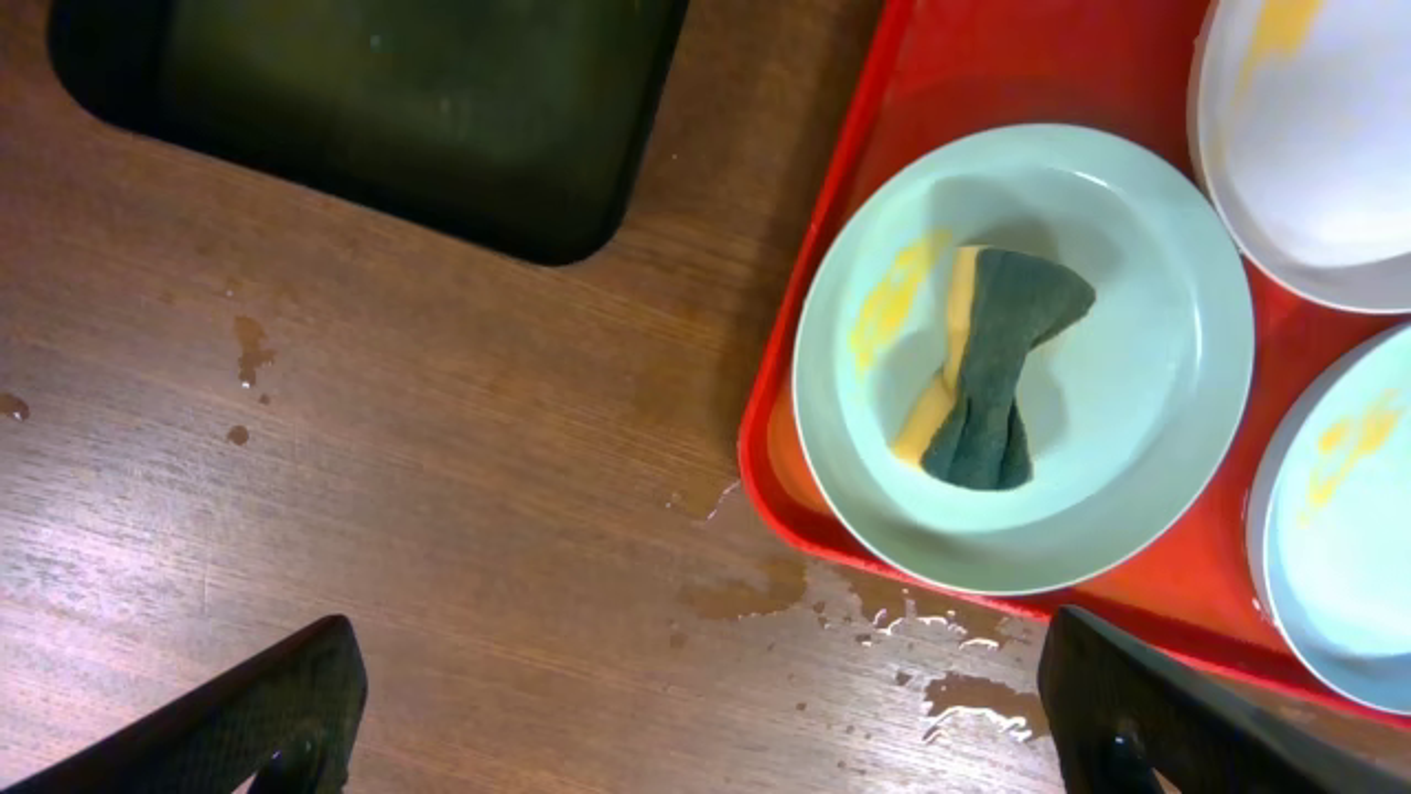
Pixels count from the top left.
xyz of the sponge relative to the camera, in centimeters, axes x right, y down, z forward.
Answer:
[11.5, -3.7, 26.4]
